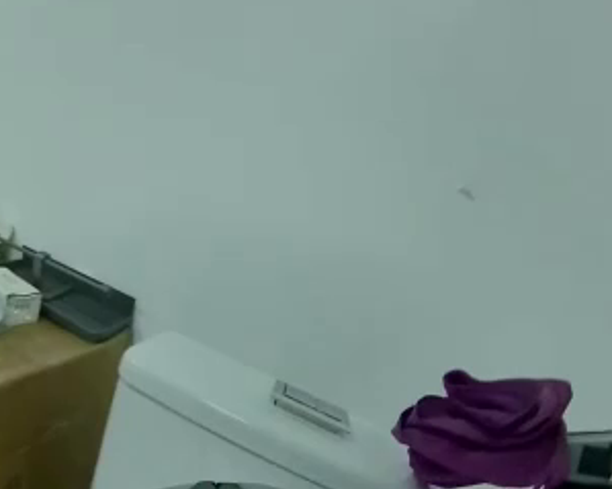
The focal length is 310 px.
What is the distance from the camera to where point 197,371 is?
0.278 m

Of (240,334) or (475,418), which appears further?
(240,334)

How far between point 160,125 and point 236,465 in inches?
20.23

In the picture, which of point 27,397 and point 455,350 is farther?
point 455,350

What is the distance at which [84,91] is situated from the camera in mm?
498

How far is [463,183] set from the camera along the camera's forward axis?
1.567 feet

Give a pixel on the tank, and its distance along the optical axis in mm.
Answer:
(252, 424), 233 mm

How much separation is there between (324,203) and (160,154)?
0.896 feet

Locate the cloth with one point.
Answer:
[488, 430]

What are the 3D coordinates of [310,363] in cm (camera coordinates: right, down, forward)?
(1.2, 17.5, 44.7)

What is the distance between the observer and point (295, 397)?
29.5 cm

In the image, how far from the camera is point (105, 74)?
501 millimetres

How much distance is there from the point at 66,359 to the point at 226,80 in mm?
487

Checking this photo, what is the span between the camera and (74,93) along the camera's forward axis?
49.9 cm

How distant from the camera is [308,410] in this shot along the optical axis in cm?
28.1

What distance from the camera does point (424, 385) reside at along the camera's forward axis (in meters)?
0.444

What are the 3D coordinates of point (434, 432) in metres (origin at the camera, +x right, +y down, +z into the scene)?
(0.120, 0.151, 0.237)

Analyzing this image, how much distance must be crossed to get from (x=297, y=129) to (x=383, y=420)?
0.458 m

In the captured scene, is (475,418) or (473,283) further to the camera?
(473,283)
